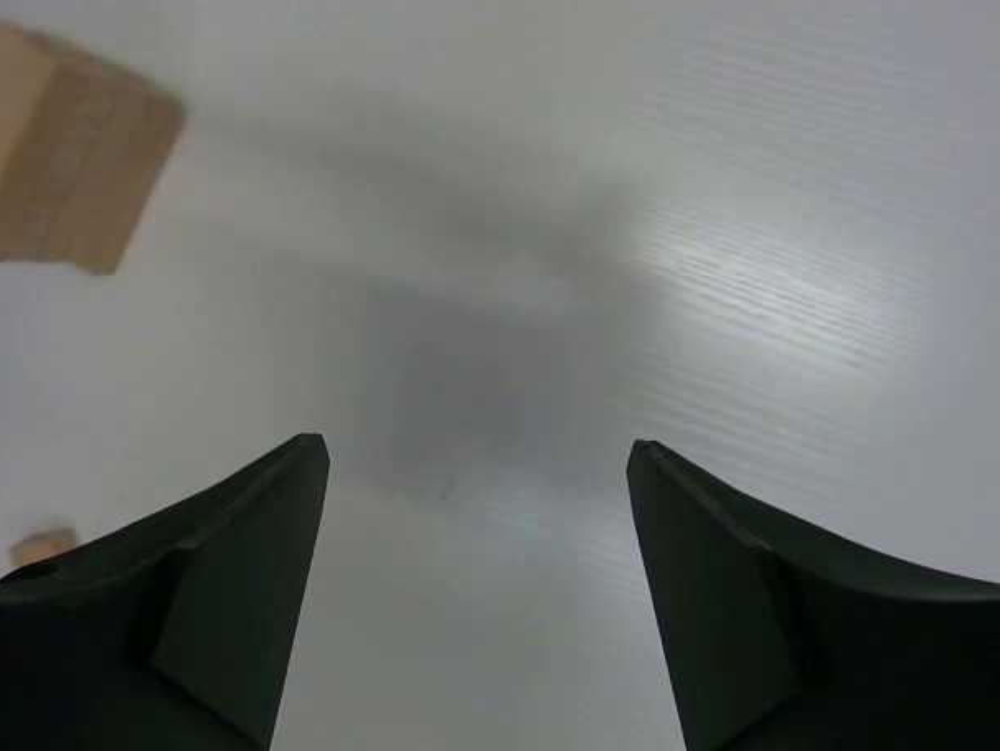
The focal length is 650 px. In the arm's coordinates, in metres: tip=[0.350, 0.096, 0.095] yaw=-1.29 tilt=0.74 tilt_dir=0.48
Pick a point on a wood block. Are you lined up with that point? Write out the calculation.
Wood block: pixel (60, 139)
Going straight down, the gripper lands at: (524, 381)
Offset right in the image: about -0.148 m
Offset up in the image: about 0.087 m
Image right, in the arm's axes = (cos(yaw), sin(yaw)) = (cos(-1.29), sin(-1.29)) = (0.277, -0.961)
Image up, in the arm's axes = (-sin(yaw), cos(yaw)) = (0.961, 0.277)
Move = offset right * image right + offset up * image up = -0.148 * (0.277, -0.961) + 0.087 * (0.961, 0.277) = (0.043, 0.166) m
Target = tip + move = (0.350, 0.096) + (0.043, 0.166) = (0.393, 0.262) m
Distance to move = sqrt(0.043^2 + 0.166^2) = 0.171 m
Lined up (within 0.02 m)? 0.171 >= 0.02, so no
